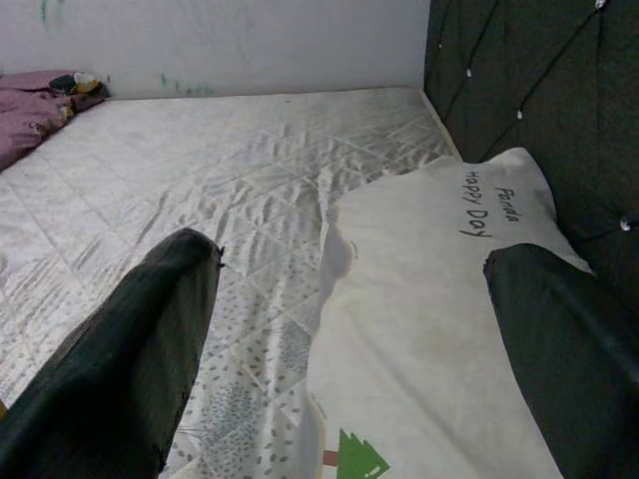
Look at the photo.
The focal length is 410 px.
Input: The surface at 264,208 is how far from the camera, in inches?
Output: About 32.0 in from the camera.
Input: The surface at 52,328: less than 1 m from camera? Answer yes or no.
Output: yes
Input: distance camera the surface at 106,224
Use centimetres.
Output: Roughly 79.9 cm from the viewpoint.
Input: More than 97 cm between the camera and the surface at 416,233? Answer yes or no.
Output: no
